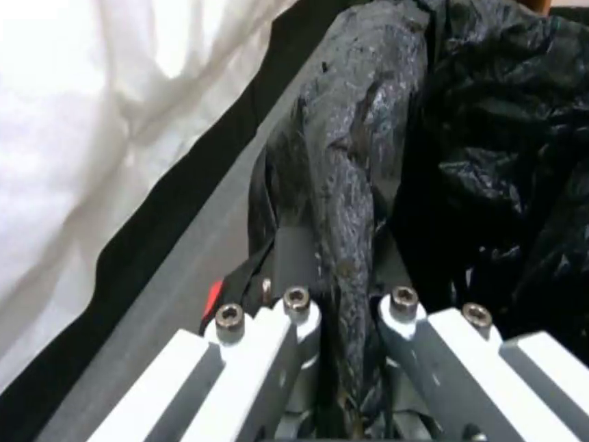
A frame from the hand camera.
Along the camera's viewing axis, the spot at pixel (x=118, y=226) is 29 cm out.
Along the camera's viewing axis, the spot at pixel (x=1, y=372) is 21 cm out.
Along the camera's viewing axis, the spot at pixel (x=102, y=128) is 23 cm out.
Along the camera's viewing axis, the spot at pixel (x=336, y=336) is 9 cm out.
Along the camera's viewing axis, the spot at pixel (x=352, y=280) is 9 cm out.
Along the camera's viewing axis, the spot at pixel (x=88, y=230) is 24 cm out.
